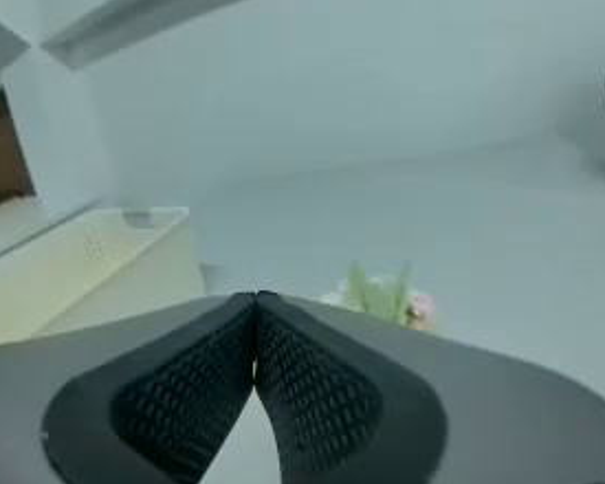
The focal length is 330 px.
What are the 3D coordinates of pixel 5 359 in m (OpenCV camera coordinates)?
(-0.065, 0.032, 0.062)

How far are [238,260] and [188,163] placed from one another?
0.809 metres

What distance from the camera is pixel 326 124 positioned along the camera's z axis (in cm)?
101.5

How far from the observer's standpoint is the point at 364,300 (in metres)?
0.307

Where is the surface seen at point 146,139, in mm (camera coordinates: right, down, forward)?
(-661, -403, 1259)

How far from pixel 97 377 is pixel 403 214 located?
0.597 metres

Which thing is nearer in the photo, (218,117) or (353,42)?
(353,42)

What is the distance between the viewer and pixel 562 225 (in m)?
0.449

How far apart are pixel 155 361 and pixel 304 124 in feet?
3.416

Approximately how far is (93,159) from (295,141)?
1020mm

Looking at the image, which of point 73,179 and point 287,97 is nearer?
point 287,97

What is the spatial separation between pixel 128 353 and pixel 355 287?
249 mm

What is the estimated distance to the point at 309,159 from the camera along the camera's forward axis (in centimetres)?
109.7

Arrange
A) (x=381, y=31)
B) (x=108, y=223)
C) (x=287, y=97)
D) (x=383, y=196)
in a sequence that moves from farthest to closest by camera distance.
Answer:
(x=287, y=97) → (x=381, y=31) → (x=383, y=196) → (x=108, y=223)

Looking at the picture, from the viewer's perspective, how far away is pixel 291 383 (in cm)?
10.1

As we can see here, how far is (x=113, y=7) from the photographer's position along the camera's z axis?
0.909 metres

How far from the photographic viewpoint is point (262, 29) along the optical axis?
89.9 cm

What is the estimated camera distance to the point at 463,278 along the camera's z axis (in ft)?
1.416

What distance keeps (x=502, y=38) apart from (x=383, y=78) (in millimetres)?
363

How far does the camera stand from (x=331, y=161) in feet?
3.543

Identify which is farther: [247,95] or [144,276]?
[247,95]

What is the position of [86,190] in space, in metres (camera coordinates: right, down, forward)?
(-1.002, -0.187, 1.366)

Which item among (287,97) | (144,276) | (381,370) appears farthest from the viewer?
(287,97)
